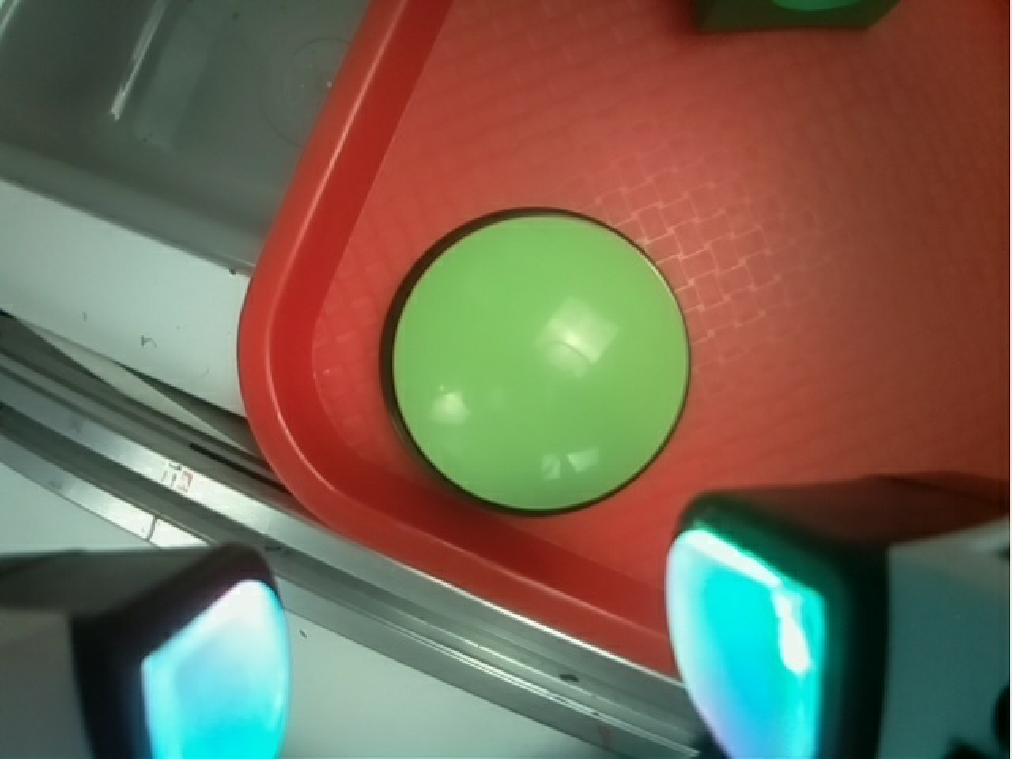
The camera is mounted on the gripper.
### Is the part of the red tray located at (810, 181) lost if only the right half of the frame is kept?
no

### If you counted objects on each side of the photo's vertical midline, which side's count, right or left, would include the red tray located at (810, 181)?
right

